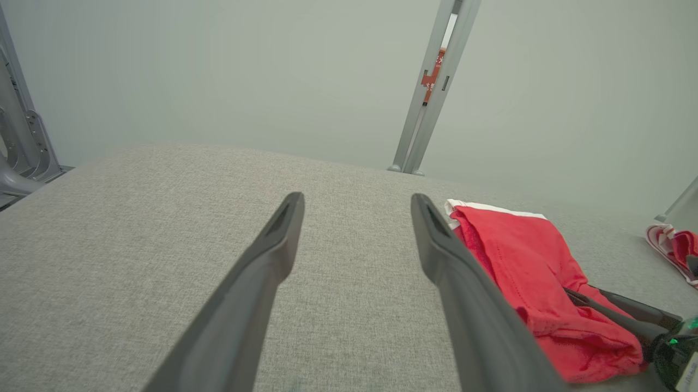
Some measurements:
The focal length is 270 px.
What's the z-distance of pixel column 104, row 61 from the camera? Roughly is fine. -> approx. 61 centimetres
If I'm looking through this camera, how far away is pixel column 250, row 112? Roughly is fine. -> approx. 68 centimetres
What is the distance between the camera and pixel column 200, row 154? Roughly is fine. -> approx. 38 centimetres
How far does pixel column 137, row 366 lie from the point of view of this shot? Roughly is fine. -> approx. 15 centimetres
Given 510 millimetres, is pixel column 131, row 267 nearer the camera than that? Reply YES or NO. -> YES
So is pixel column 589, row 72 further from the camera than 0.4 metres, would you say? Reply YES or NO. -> YES
